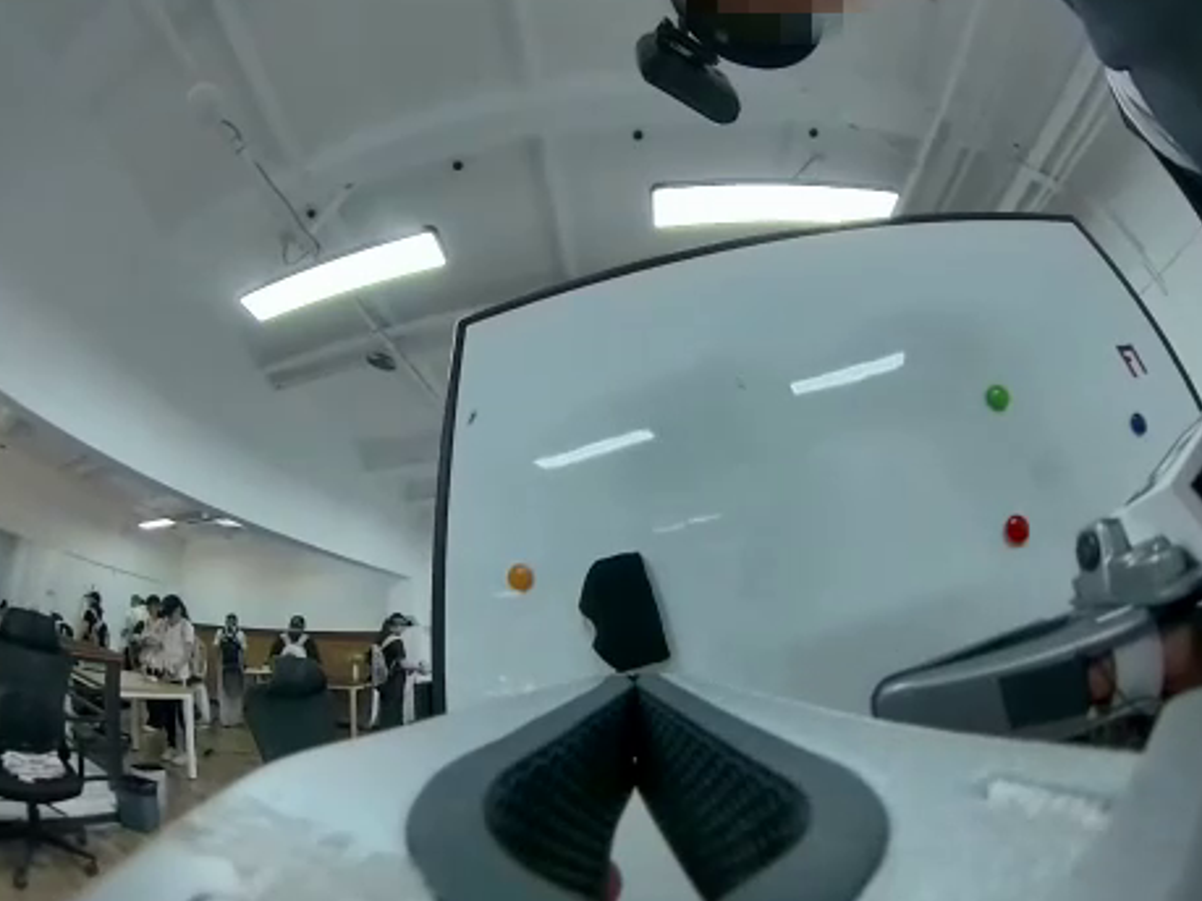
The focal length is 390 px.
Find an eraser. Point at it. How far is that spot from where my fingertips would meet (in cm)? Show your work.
Where the fingertips would meet: pixel (642, 649), depth ~ 11.0 cm
Eraser: pixel (619, 611), depth ~ 35.7 cm
Ahead = object depth - fingertip depth = 35.7 - 11.0 = 24.7 cm
Right of the fingertips ~ -0.4 cm
Down from the fingertips ~ 8.1 cm
Straight-line distance = sqrt(ahead**2 + right**2 + down**2) = sqrt(24.7**2 + (-0.4)**2 + 8.1**2) = 26.0 cm
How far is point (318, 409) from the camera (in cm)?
315.3
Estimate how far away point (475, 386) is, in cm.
55.8
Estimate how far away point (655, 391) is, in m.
0.473
